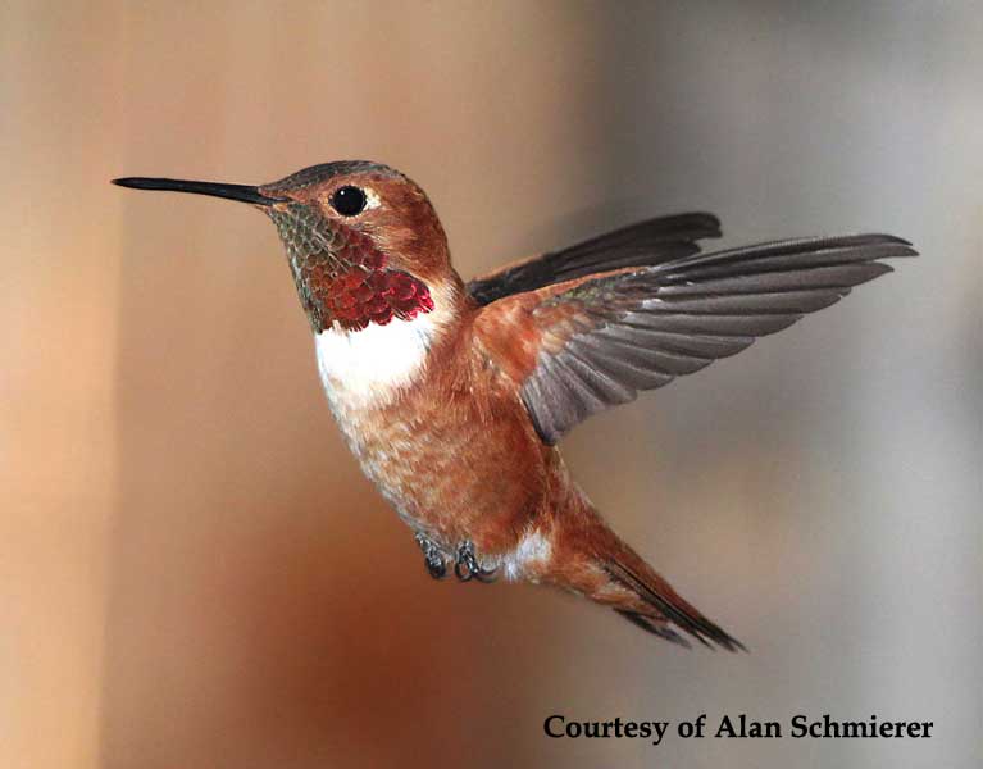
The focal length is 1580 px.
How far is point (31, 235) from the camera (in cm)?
21.5
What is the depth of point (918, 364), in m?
0.206
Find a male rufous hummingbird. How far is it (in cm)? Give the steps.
Location: (519, 365)
Edges: (115, 180), (884, 269)
Apparent span = √((884 − 115)² + (269 − 180)²) = 774 px
Physical span ≈ 8.1 cm
Depth = focal length × physical span ÷ apparent span = 1580 × 8.1 ÷ 774 = 16.5 cm
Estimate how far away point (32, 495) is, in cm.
21.4
